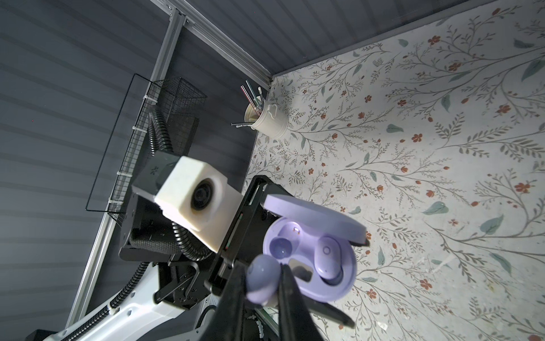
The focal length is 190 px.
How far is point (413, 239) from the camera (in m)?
0.331
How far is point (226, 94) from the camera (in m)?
0.710
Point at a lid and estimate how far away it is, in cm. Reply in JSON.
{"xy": [315, 216], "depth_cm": 9.8}
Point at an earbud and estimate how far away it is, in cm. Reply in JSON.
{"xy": [328, 268], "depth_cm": 10.5}
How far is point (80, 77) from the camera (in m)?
0.458
